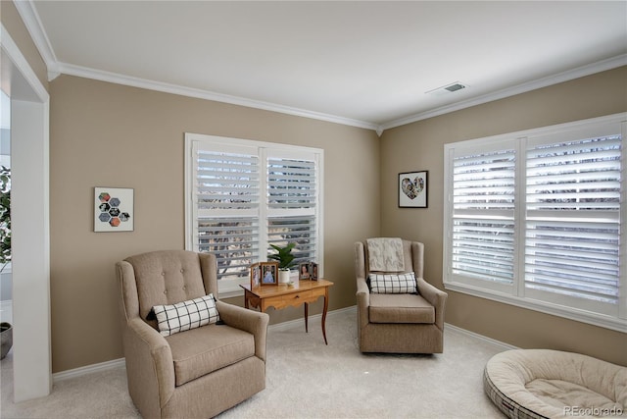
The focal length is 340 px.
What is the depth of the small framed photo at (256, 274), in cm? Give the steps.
Endpoints: (255, 263), (255, 288)
Physical size ~ 24.8 cm
Size in pixels = 288 - 263 = 25 px
Depth = focal length * physical size / size in pixels = 340 * 24.8 / 25 = 337.3 cm
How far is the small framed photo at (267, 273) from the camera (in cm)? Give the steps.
Endpoints: (268, 261), (268, 285)
Physical size ~ 24.1 cm
Size in pixels = 285 - 261 = 24 px
Depth = focal length * physical size / size in pixels = 340 * 24.1 / 24 = 341.4 cm
